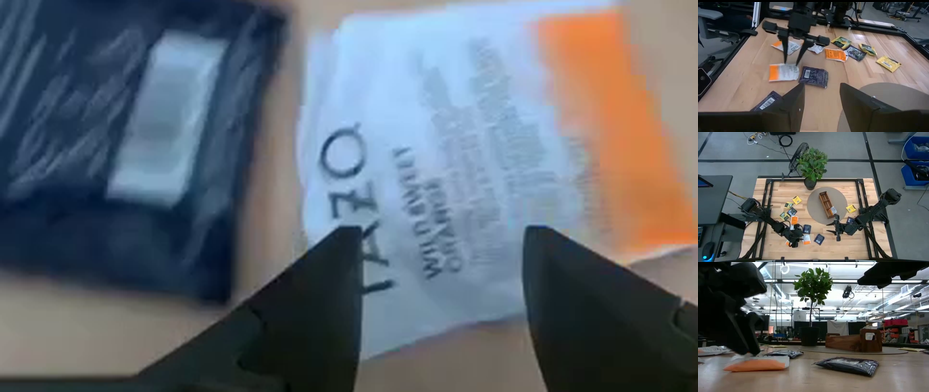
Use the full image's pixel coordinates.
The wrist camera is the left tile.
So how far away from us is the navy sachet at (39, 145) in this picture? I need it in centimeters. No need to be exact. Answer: Estimated at 11cm.
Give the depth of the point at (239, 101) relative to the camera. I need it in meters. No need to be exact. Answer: I'd say 0.12m.
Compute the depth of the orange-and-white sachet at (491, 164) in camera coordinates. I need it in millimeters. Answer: It's roughly 125mm from the lens.
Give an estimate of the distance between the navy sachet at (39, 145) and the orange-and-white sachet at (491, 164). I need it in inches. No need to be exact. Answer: Roughly 3in in a straight line.
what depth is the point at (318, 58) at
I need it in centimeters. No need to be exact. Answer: The depth is 13cm.
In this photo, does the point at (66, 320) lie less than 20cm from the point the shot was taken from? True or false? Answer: true
